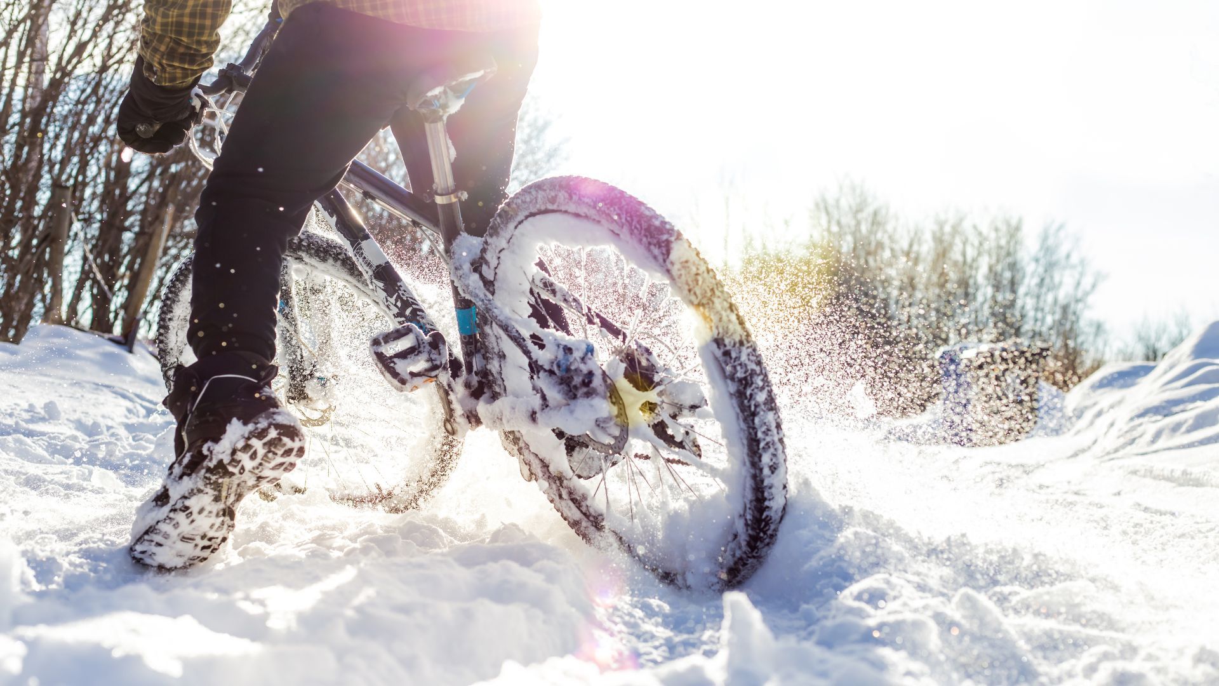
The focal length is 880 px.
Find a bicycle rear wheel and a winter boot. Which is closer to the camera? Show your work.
Bicycle rear wheel: pixel (656, 371), depth ~ 133.5 cm
Winter boot: pixel (213, 463), depth ~ 108.8 cm
Compare the depths: 108.8 < 133.5
Closer to the camera: winter boot
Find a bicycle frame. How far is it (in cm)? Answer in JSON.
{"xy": [422, 218], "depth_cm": 147.9}
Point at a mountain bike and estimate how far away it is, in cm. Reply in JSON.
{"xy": [523, 357], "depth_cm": 143.0}
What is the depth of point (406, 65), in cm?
118.2
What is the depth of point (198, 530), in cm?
112.7
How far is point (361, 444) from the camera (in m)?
1.853
